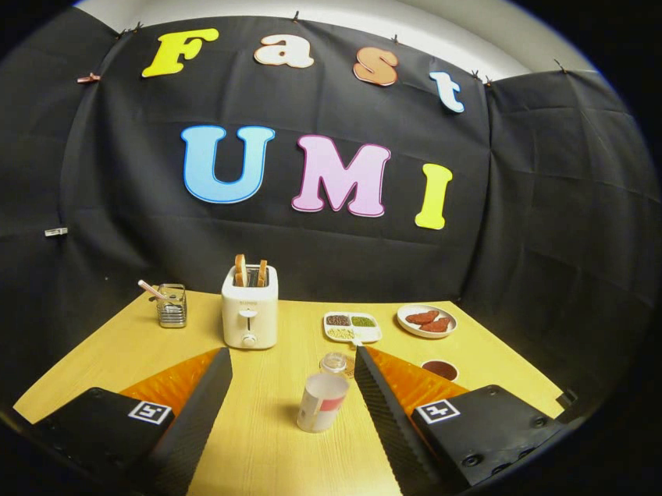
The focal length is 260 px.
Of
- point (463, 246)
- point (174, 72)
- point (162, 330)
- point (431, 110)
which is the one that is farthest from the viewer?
point (463, 246)

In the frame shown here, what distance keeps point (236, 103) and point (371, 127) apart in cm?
51.1

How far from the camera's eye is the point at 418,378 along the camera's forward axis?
0.343 feet

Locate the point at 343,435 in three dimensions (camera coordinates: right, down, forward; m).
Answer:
(0.035, 0.343, 0.300)

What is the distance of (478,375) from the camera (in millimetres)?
470

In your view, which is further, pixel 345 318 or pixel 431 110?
pixel 431 110

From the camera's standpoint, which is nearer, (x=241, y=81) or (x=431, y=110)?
(x=241, y=81)

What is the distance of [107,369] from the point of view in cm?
28.9

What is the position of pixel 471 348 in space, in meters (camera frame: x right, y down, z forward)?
(0.412, 0.323, 0.599)

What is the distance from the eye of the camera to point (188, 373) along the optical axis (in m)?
0.098

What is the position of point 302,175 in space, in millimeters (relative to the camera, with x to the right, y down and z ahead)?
(-93, -284, 839)

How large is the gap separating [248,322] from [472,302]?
111.8 centimetres

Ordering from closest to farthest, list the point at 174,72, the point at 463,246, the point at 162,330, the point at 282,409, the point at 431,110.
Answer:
the point at 282,409
the point at 162,330
the point at 174,72
the point at 431,110
the point at 463,246

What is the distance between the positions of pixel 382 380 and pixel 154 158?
3.097 ft

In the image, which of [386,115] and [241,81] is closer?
[241,81]

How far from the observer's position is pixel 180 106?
2.151 feet

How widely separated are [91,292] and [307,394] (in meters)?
0.986

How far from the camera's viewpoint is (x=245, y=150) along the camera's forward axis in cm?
76.6

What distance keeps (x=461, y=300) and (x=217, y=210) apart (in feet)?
4.017

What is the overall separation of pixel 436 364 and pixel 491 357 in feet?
0.991

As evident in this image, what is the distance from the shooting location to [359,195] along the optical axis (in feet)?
2.986

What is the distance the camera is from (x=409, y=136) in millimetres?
923

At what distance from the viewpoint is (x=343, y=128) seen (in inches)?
33.21
